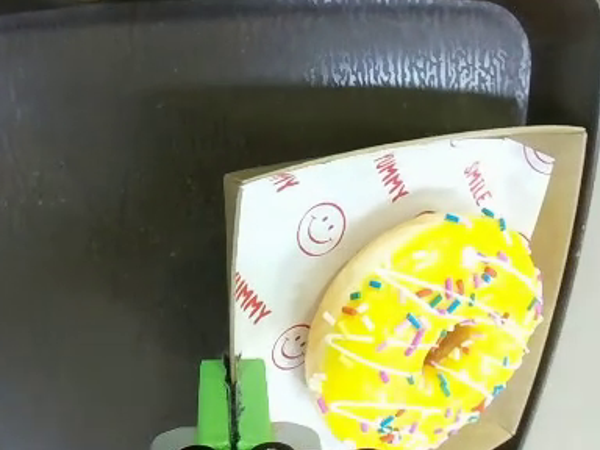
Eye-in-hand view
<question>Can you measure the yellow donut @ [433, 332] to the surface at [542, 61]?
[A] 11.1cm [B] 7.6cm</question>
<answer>A</answer>
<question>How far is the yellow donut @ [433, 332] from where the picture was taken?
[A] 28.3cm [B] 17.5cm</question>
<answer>B</answer>
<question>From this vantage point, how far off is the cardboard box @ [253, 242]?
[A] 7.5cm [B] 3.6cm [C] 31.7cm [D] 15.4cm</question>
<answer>D</answer>
